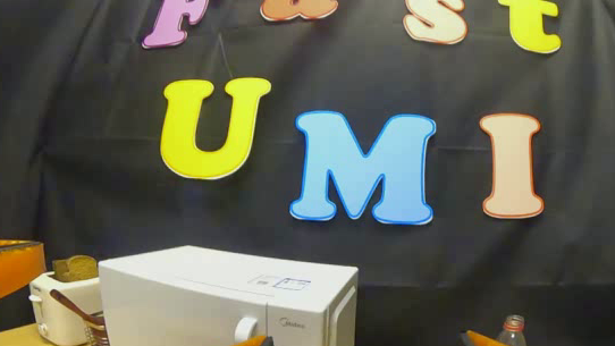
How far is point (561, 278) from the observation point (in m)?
0.680

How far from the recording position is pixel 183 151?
0.978 metres

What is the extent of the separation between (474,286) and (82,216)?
1160 mm

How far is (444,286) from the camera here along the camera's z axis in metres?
0.778

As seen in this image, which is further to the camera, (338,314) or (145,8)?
(145,8)

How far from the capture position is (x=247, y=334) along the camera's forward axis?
0.429 metres

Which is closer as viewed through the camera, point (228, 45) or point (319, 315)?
point (319, 315)

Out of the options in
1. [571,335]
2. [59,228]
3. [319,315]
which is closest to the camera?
[319,315]

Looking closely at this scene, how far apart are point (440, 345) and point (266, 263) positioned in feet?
1.615

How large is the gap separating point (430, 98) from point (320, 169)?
0.346 metres

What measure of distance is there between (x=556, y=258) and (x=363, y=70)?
731mm

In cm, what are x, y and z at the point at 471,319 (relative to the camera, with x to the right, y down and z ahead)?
(38.6, 40.4, 74.4)

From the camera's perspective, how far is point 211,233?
0.934 m

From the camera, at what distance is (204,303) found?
472 millimetres

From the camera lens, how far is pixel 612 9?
0.681 metres

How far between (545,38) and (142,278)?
1.151 metres

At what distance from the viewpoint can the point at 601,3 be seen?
72.2cm

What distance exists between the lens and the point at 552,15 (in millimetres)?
803

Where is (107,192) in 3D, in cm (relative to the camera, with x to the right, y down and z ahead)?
(-62.4, 5.9, 100.2)

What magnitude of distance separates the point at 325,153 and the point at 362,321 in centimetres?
48.3

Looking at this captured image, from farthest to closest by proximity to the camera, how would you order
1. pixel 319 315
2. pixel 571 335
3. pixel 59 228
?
1. pixel 59 228
2. pixel 571 335
3. pixel 319 315

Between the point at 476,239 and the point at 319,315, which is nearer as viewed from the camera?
the point at 319,315

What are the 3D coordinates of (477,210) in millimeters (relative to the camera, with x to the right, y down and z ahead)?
(400, 100, 786)
